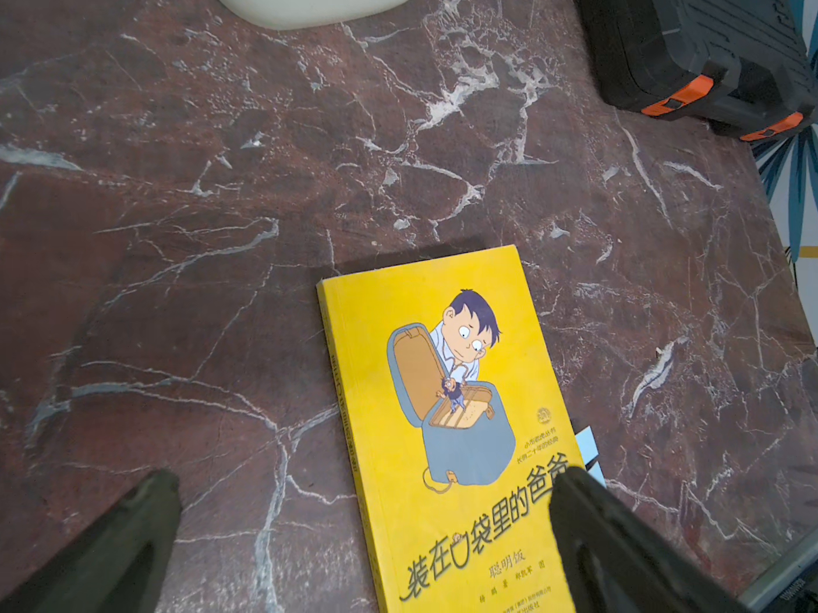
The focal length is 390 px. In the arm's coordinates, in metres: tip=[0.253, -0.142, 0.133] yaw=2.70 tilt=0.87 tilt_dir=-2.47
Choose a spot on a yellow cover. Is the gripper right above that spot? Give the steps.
Yellow cover: at (460, 439)
Going straight down, the gripper lands at: (253, 432)
Gap right in the picture ≈ 0.117 m
Gap up in the picture ≈ -0.008 m
Picture right, in the arm's axes = (cos(yaw), sin(yaw)) = (cos(2.70), sin(2.70)) = (-0.904, 0.427)
Picture up, in the arm's axes = (-sin(yaw), cos(yaw)) = (-0.427, -0.904)
Move = gap right × picture right + gap up × picture up = 0.117 × (-0.904, 0.427) + (-0.008) × (-0.427, -0.904) = (-0.102, 0.057) m
Goal = tip + move = (0.253, -0.142) + (-0.102, 0.057) = (0.151, -0.085) m
Length of the move = √((-0.102)² + 0.057²) = 0.117 m
Lined up (within 0.02 m)? 0.117 ≥ 0.02, so no
